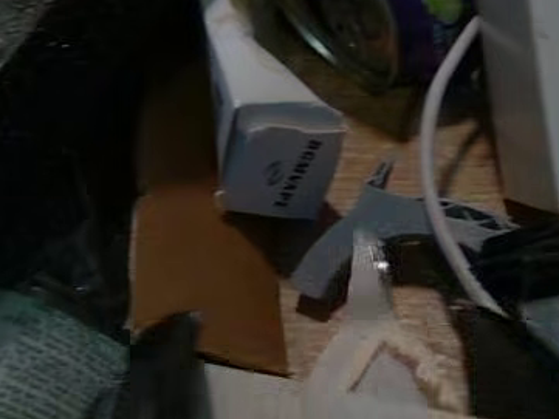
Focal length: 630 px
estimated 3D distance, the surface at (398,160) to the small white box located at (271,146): 0.041m
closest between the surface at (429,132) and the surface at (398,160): the surface at (429,132)
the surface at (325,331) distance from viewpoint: 0.145m
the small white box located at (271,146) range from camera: 0.138m
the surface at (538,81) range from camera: 0.117m
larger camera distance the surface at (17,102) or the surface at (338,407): the surface at (17,102)
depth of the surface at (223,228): 0.146m
